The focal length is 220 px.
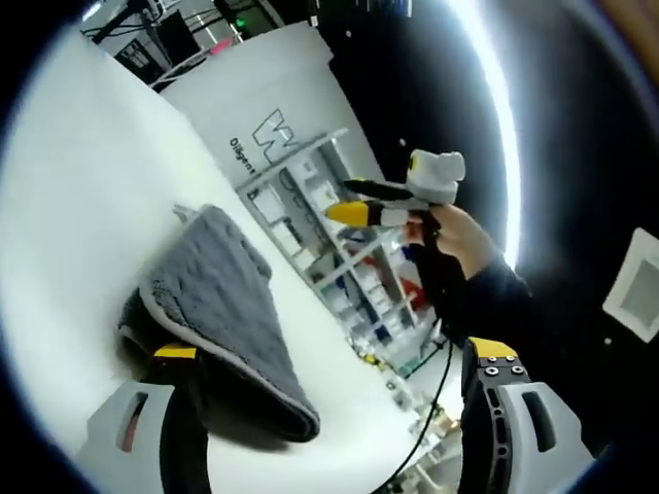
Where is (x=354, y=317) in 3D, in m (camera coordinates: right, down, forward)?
(0.369, 1.207, 3.603)

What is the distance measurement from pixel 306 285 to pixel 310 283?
149.0cm

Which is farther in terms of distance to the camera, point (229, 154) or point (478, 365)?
point (229, 154)

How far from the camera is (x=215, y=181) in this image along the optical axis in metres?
0.649

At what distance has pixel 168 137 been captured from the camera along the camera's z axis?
349 millimetres

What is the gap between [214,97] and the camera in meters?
1.796

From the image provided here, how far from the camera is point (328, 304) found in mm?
3170

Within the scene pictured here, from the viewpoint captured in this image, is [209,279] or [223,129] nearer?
[209,279]

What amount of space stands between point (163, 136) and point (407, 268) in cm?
465.1

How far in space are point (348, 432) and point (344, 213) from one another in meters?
0.306

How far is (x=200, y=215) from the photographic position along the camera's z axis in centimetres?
24.5

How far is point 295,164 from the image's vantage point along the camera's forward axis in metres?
2.229

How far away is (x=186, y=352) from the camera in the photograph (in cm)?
7.7

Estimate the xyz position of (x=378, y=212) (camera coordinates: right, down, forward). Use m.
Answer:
(0.054, -0.041, 0.257)

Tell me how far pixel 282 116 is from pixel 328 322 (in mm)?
2457

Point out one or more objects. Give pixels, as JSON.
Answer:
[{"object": "table", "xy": [82, 195]}, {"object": "folded towel", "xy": [221, 318]}]

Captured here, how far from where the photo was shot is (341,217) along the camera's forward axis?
25.1 centimetres

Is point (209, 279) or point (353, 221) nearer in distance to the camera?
point (209, 279)
